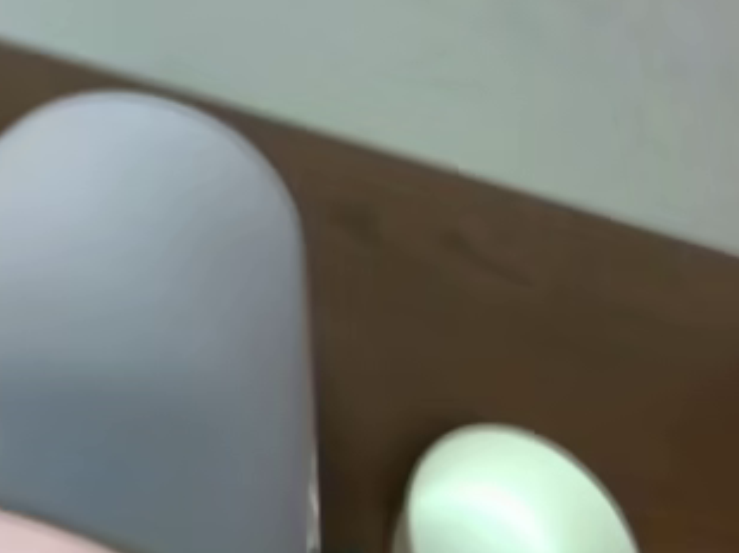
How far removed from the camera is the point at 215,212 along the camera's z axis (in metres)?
0.111

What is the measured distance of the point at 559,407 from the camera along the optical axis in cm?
47.7

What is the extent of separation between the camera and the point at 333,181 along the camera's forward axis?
53.3 centimetres

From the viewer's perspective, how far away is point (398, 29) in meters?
0.512

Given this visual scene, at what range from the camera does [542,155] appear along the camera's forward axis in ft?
1.944

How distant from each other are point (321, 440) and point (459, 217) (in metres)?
0.229

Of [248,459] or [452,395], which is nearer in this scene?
[248,459]

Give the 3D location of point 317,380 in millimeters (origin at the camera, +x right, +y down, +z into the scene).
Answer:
(-29, 57, 416)

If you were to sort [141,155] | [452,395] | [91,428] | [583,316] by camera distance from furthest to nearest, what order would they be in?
[583,316] > [452,395] > [141,155] > [91,428]

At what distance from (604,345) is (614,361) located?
1.3cm

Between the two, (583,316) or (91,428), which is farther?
(583,316)

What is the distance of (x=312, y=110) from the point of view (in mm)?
553

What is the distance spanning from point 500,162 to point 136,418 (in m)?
0.543

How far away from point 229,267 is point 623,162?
21.51 inches

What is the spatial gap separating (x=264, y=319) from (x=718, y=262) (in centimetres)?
63.0

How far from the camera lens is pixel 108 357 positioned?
0.079m

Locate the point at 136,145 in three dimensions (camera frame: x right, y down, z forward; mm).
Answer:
(-35, -19, 114)

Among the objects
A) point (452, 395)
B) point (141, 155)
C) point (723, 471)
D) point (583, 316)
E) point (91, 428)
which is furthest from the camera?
point (583, 316)

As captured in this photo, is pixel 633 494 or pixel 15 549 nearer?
pixel 15 549

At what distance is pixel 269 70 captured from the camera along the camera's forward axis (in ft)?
1.725

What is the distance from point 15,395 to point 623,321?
0.530 m

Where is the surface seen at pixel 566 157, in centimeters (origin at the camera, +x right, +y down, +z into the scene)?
(14.5, -8.7, 59.6)

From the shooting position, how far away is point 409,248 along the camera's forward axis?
518 mm
